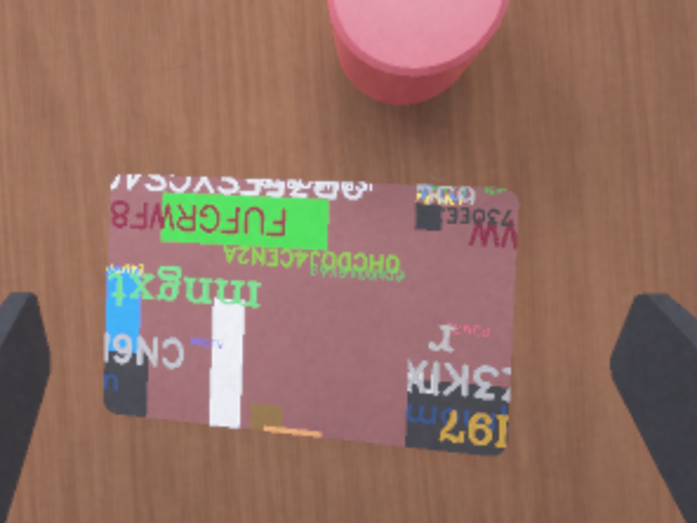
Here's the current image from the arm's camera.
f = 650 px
What's the depth to the spot at (158, 338)? Tell me briefly. -> Estimated at 0.141 m.
What is the true 3D distance from the card located at (314, 307) to the spot at (366, 422)? Tell me briefly. -> The distance is about 0.026 m.
Any idea how far the spot at (585, 255) is from the spot at (580, 36)? Tell me briefly. -> That's roughly 0.043 m.
